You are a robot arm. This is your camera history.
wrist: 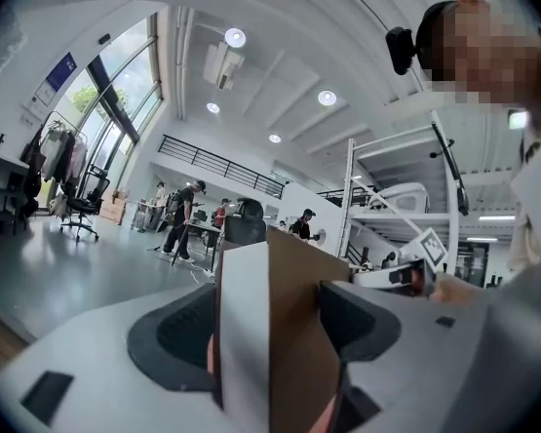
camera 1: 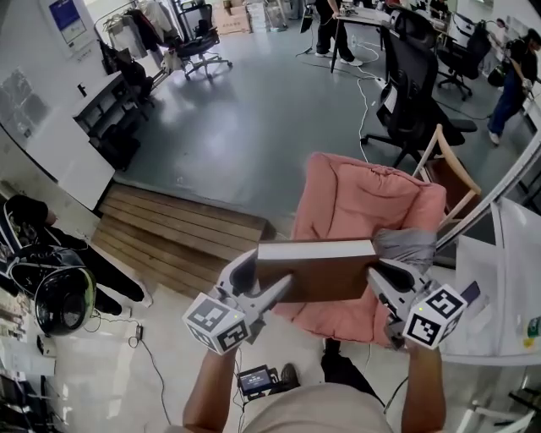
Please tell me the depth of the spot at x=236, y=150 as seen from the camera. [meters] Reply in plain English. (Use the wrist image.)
6.24m or so.
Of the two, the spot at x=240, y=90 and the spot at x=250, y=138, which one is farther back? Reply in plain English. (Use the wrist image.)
That would be the spot at x=250, y=138.
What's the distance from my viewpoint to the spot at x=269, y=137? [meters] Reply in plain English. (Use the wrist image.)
Approximately 5.97m.
